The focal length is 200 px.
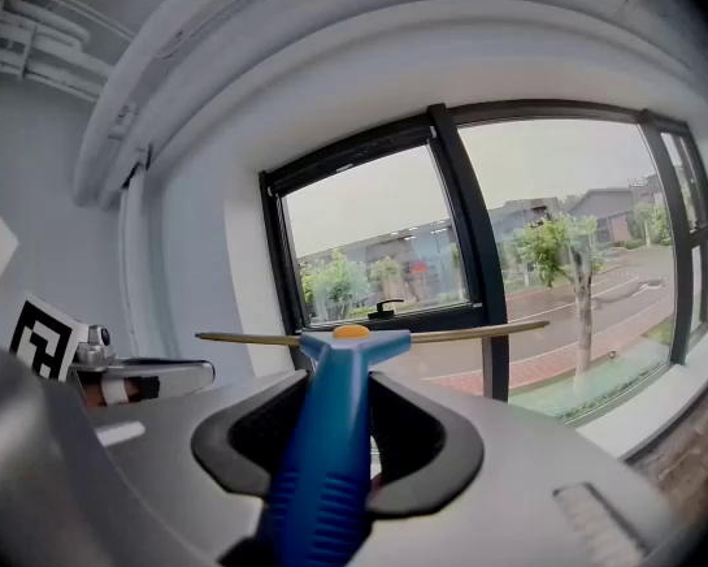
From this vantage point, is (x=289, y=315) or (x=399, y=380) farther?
(x=289, y=315)

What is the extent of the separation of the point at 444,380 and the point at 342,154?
1.110 meters

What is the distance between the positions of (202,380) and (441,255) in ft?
2.800

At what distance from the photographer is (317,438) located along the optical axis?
64 mm

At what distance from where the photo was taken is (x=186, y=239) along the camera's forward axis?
0.728m

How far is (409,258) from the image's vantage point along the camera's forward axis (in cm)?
83.0

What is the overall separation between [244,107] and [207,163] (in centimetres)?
31.0

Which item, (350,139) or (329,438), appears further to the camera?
(350,139)

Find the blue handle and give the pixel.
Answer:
[325, 470]

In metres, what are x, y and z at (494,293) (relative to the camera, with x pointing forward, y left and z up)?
(0.647, -0.521, -0.038)

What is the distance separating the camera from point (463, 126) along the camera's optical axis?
66.1 cm

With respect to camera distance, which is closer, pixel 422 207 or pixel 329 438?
pixel 329 438

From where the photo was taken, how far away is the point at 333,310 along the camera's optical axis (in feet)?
3.095

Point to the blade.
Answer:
(441, 336)

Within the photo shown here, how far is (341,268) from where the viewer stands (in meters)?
0.921

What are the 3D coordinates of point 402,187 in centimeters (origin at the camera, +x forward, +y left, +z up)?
(82.1, -22.1, 43.0)

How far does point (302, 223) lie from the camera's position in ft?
3.182

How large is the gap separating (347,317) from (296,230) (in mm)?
522

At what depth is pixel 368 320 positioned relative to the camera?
2.778ft
